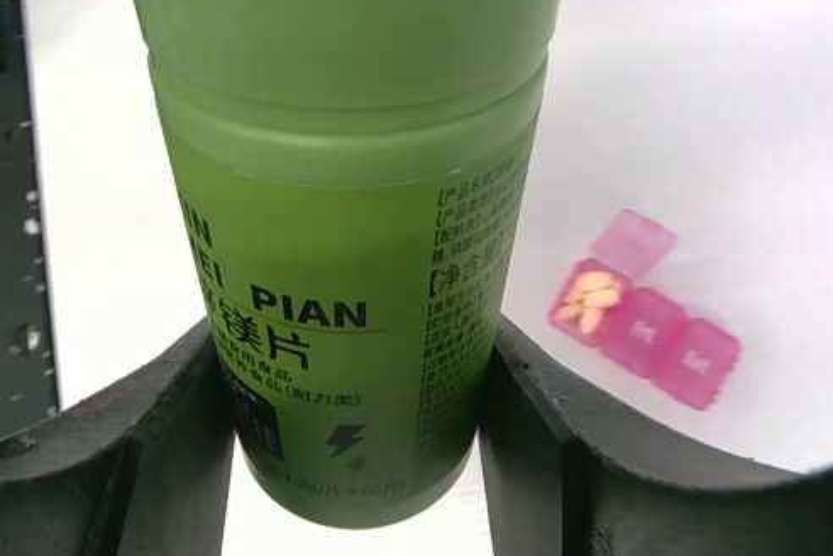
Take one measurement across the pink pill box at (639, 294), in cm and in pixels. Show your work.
Actual size ≈ 8.4 cm
Endpoints: (581, 260), (738, 354)
Size in pixels = √((738 - 581)² + (354 - 260)²) = 183 px
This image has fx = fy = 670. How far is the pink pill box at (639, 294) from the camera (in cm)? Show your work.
Distance = focal length × actual size / size in pixels = 670 × 8.4 / 183 = 30.8 cm
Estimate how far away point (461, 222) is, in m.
0.08
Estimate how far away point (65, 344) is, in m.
0.38
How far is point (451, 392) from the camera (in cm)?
10.4
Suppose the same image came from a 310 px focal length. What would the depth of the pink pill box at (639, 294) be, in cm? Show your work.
Distance = focal length × actual size / size in pixels = 310 × 8.4 / 183 = 14.2 cm
